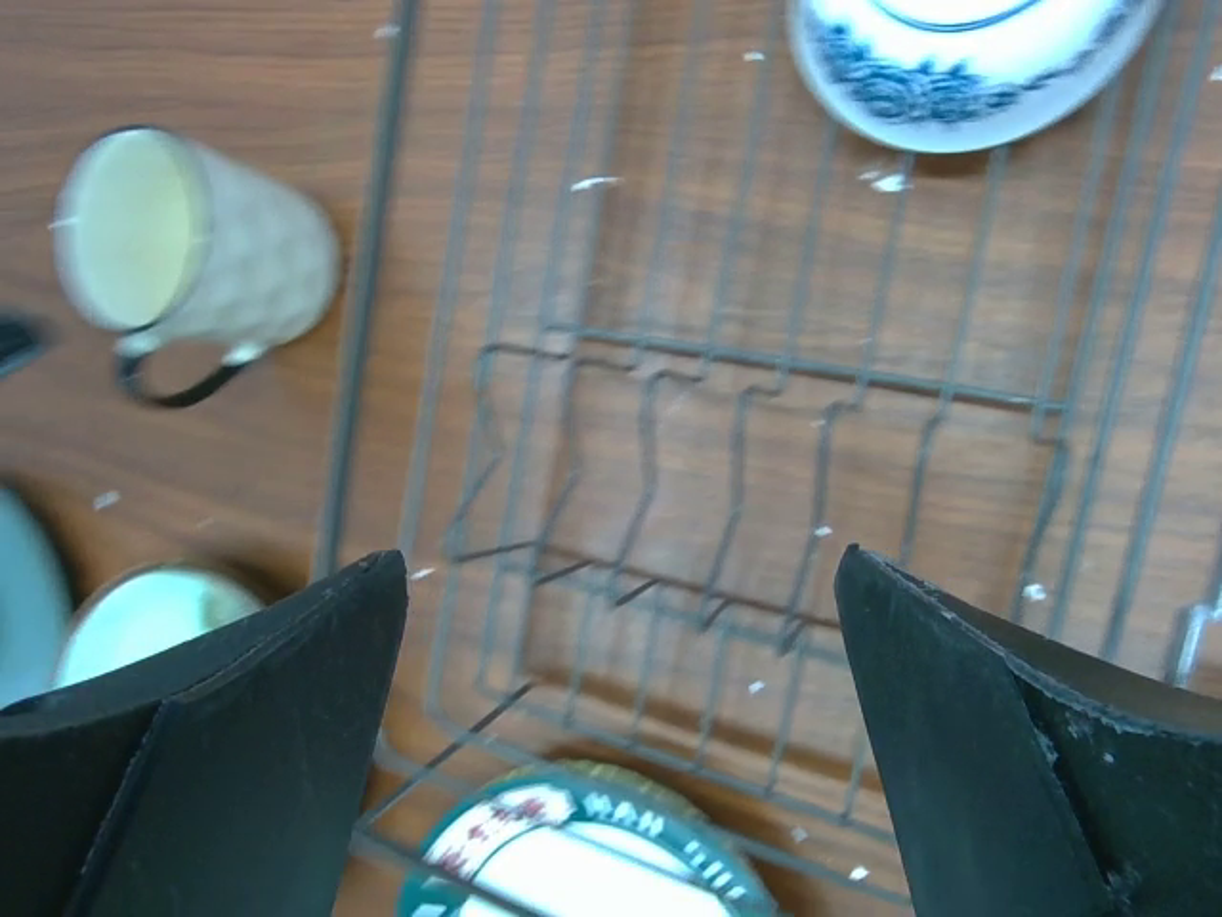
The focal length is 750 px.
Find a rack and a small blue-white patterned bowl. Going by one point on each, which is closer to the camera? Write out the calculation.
Rack: at (764, 497), depth ≈ 31.9 cm
Small blue-white patterned bowl: at (955, 67), depth ≈ 23.1 cm
Comparison: 23.1 < 31.9
Closer: small blue-white patterned bowl
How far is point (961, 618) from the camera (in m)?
0.102
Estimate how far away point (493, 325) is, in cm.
36.0
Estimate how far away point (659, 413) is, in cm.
33.4
